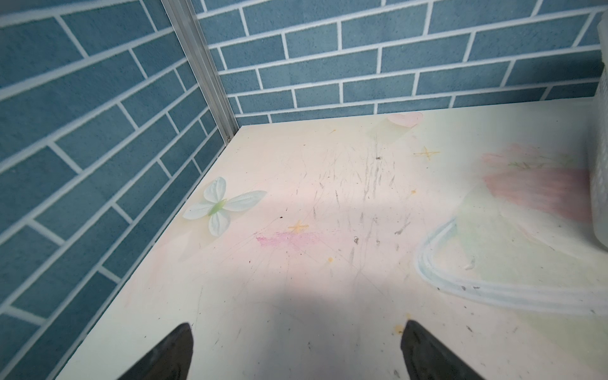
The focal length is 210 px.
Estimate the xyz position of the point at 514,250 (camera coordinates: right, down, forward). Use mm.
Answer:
(187, 39, 183)

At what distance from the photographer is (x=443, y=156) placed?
276mm

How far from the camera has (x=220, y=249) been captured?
0.244 meters

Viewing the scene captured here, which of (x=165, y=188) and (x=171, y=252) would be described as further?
(x=165, y=188)

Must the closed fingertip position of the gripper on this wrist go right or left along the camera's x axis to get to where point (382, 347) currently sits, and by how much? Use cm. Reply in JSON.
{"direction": "right", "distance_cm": 6.2}

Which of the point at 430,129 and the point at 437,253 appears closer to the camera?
the point at 437,253

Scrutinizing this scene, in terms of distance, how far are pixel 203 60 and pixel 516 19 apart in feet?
1.557

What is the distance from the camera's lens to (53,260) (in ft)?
0.736

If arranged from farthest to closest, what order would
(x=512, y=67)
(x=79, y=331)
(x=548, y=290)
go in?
(x=512, y=67), (x=79, y=331), (x=548, y=290)

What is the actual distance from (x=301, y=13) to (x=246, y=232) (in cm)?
32.4

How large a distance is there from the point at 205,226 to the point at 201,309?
101 mm

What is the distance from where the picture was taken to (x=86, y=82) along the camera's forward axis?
245 mm

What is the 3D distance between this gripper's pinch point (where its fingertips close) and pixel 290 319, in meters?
0.095

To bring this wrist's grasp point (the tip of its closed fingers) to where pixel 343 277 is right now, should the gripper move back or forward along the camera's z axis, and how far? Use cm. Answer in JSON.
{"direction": "forward", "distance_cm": 10.1}

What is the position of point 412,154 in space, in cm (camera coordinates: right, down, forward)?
(15.6, -6.0, 28.8)

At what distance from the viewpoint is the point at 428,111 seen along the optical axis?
355 millimetres

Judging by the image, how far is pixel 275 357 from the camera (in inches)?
6.43

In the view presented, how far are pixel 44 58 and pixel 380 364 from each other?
397 mm

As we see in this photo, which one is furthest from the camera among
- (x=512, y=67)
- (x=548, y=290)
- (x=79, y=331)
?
(x=512, y=67)

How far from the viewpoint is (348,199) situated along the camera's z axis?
257 mm

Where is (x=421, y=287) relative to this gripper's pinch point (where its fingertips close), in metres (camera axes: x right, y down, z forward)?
(0.104, 0.015, 0.083)

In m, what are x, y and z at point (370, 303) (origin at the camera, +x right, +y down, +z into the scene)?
(0.060, 0.078, 0.176)

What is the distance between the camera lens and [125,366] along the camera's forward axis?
7.06 inches

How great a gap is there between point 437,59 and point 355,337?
0.385 metres

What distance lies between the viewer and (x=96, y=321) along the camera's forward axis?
26.1cm

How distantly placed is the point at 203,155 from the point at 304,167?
0.748 ft
